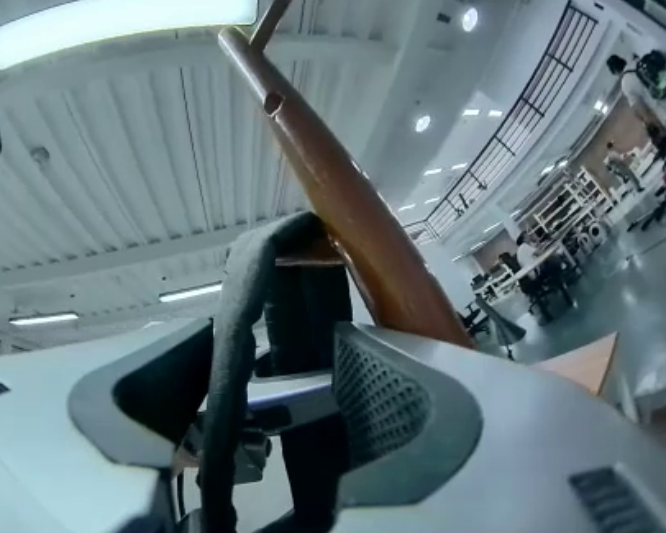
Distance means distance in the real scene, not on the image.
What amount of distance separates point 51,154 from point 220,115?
3.966ft

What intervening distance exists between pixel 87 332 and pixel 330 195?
16.808ft

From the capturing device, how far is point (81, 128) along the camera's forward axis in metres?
0.836

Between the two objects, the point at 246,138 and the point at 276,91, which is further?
the point at 246,138

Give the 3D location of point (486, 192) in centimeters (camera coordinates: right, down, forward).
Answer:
(370.9, -156.5, 552.9)

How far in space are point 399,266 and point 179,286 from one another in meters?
3.714

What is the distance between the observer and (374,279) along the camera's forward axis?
0.124 m

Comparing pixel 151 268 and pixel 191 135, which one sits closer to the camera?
pixel 191 135

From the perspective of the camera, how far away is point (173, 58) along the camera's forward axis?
80.3cm

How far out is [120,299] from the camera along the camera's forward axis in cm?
276.4

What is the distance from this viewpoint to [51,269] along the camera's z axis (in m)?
1.592

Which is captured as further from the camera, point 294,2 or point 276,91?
point 294,2

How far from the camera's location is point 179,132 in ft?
4.099

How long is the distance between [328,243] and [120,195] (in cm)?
212.6

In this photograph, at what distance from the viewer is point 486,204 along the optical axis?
5.728 m

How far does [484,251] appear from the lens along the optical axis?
7.100 metres

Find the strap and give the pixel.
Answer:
(232,366)

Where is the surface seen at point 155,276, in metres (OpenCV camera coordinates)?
(-2.173, 0.217, 2.621)
